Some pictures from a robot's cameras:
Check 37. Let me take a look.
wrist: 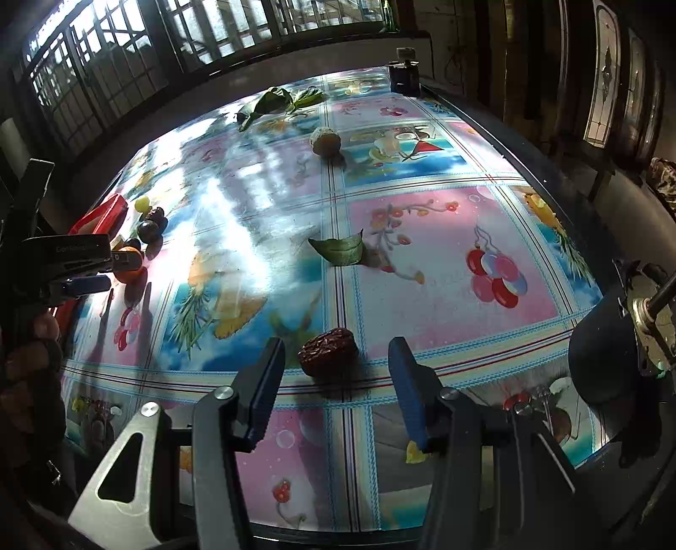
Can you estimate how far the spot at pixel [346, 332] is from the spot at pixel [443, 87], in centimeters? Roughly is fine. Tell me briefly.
Approximately 49 centimeters.

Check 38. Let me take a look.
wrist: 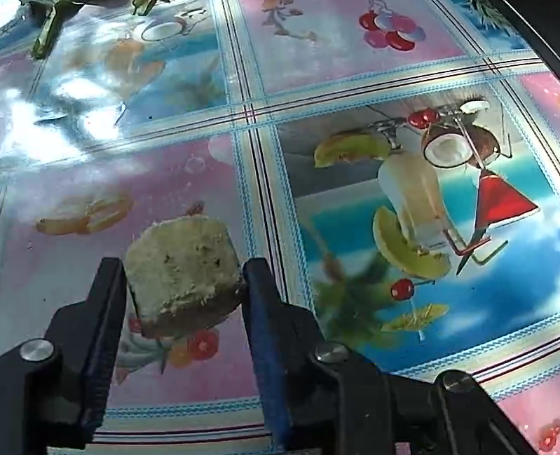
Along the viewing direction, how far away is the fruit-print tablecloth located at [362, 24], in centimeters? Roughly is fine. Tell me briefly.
Roughly 25 centimeters from the viewpoint.

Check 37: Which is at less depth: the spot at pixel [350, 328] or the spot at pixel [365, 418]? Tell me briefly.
Looks like the spot at pixel [365, 418].

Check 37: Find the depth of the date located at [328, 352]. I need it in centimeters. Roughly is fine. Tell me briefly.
Estimated at 11 centimeters.

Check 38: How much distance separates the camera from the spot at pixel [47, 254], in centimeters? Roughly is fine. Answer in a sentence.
It's roughly 18 centimeters from the lens.

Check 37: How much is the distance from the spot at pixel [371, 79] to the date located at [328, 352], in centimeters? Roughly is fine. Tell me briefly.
57 centimeters or so.

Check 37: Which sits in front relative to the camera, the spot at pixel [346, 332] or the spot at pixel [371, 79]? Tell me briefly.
The spot at pixel [346, 332].

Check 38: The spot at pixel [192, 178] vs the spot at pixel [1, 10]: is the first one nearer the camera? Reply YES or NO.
YES

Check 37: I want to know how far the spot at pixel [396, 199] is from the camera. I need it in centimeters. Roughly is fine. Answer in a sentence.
I'd say 19 centimeters.

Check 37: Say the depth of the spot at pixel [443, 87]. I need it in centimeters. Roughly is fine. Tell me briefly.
36 centimeters or so.

